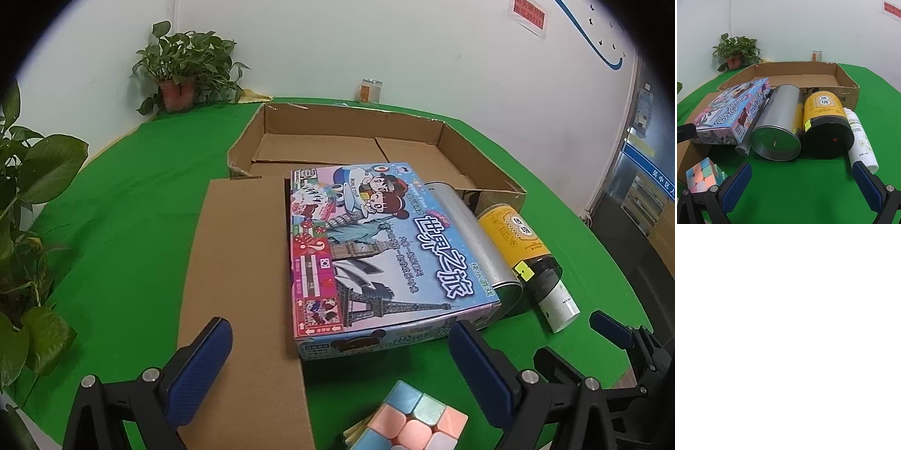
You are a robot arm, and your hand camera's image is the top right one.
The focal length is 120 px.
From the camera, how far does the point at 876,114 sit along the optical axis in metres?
0.36

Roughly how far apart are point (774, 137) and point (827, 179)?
0.416 ft

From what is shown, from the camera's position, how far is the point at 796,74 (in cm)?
66.9

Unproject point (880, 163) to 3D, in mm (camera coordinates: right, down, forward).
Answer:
(204, 110, 197)

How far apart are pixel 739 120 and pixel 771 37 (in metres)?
1.12

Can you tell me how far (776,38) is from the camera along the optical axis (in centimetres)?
102.7

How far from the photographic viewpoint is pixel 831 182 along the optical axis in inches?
7.37

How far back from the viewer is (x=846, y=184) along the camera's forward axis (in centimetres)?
17.5

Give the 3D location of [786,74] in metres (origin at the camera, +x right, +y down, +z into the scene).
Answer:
(-0.019, -0.214, 0.680)

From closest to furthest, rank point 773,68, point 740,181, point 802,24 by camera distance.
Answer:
point 740,181 < point 773,68 < point 802,24

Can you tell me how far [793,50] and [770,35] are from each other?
283 millimetres

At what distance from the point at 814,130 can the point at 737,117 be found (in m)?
0.13

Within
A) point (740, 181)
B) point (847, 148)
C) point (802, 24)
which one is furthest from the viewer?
point (802, 24)

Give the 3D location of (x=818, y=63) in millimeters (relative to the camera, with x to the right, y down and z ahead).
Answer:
(153, -269, 617)

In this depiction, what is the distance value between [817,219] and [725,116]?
0.24 meters

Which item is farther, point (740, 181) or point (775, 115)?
point (775, 115)

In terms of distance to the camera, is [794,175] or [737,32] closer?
[794,175]

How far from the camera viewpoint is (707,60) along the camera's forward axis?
949 millimetres

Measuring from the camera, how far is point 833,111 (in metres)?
0.21

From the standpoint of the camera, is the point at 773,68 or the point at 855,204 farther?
the point at 773,68

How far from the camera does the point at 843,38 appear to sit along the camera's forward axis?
0.90 m

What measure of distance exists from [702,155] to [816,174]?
276mm

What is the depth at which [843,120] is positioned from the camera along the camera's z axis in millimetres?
193
